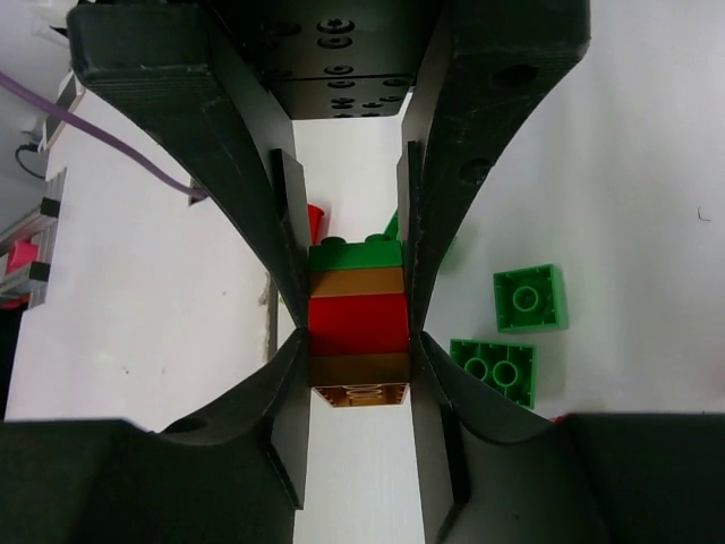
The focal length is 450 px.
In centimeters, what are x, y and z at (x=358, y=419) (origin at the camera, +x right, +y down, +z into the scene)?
(-0.8, 9.7, 30.2)

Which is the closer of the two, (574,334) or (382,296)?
(382,296)

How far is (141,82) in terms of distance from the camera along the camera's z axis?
0.071m

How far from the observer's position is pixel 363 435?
0.976 feet

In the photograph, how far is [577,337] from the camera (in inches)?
9.09

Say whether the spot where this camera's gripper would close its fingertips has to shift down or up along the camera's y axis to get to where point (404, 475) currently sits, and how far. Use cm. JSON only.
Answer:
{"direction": "down", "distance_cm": 10.0}

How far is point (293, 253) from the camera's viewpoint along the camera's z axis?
0.430 feet

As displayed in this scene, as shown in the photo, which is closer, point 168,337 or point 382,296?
point 382,296

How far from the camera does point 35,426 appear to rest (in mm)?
34

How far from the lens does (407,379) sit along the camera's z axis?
0.136m

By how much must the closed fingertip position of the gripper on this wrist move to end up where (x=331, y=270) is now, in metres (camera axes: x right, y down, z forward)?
(-0.010, -0.024, 0.001)

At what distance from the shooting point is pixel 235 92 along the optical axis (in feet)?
0.269

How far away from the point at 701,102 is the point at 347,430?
27.7 cm

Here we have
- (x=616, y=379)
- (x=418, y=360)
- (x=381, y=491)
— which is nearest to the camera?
(x=418, y=360)

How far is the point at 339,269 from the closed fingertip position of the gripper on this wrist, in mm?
26

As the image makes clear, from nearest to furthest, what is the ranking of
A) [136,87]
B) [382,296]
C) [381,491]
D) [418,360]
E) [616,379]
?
[136,87] < [418,360] < [382,296] < [616,379] < [381,491]

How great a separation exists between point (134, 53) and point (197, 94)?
1.1 centimetres

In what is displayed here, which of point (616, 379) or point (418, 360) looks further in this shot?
point (616, 379)

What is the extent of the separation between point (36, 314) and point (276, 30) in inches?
31.53

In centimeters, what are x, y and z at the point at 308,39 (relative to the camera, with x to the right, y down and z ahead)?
(-1.2, -4.7, 8.7)

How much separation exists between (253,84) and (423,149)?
1.62 inches

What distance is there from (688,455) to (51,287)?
0.826 metres

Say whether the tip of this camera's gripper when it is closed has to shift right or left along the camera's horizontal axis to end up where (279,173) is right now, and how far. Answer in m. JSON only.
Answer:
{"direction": "left", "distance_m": 0.021}

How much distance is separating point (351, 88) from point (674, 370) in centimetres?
19.1

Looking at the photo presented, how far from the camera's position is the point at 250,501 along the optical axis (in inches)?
2.50

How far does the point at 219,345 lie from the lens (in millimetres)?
400

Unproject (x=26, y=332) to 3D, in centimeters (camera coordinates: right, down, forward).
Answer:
(-55.0, 8.8, 70.4)
